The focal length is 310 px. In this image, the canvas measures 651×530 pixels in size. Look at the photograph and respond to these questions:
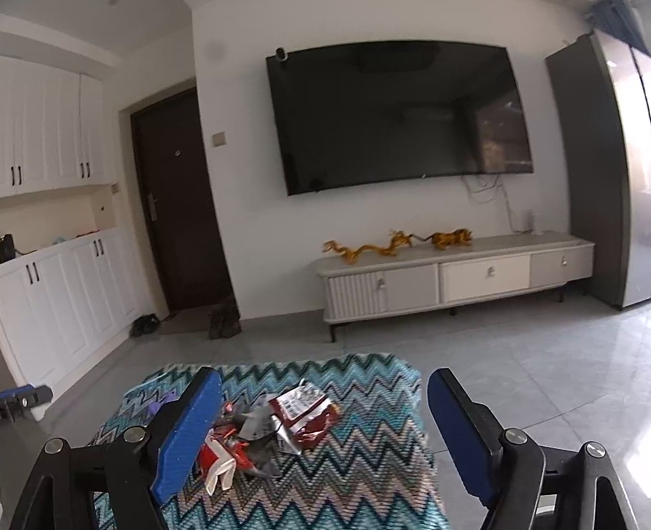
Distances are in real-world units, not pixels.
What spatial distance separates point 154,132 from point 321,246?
1.924 metres

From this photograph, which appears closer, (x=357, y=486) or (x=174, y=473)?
(x=174, y=473)

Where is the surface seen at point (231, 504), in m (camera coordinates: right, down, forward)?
(-0.121, 0.300, 0.291)

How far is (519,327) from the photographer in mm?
1409

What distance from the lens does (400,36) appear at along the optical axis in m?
1.486

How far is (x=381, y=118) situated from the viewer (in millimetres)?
1582

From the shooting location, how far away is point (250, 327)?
77.88 inches

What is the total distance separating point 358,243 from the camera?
5.805ft

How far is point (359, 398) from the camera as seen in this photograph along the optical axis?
48.2 centimetres

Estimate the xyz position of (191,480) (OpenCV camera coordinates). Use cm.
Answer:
(-19.4, 30.2, 33.1)

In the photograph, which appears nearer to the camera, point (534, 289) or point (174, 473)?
point (174, 473)

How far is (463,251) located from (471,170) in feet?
1.663

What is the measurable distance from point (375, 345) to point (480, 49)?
1935mm

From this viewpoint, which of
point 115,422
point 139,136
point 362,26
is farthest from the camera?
point 139,136

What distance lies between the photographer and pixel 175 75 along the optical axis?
6.321 ft

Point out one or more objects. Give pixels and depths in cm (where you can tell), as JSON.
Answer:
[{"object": "white TV cabinet", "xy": [453, 279], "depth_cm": 154.8}, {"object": "wall-mounted TV", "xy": [398, 113], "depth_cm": 157.1}, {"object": "dark red foil packet", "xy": [303, 412], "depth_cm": 41.7}, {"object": "cloth", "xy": [318, 524], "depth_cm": 25.5}, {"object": "dark door", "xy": [178, 199], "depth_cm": 241.6}, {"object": "tall grey fridge", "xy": [619, 174]}]

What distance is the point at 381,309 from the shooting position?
5.245 feet

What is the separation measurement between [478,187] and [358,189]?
0.754 m
